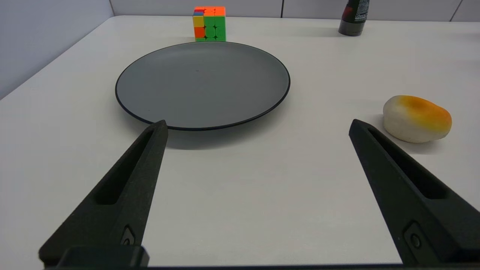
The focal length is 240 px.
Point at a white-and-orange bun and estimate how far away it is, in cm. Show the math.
Pixel: (417, 117)
Edges: (409, 142), (423, 98)
Size in the image = sqrt((423 - 409)**2 + (142 - 98)**2) = 46 px
Physical size ~ 4.9 cm
Distance from the camera = focal length * physical size / size in the image = 240 * 4.9 / 46 = 25.6 cm
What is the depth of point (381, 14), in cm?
57.1
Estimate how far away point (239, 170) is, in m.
0.23
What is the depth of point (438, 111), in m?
0.25
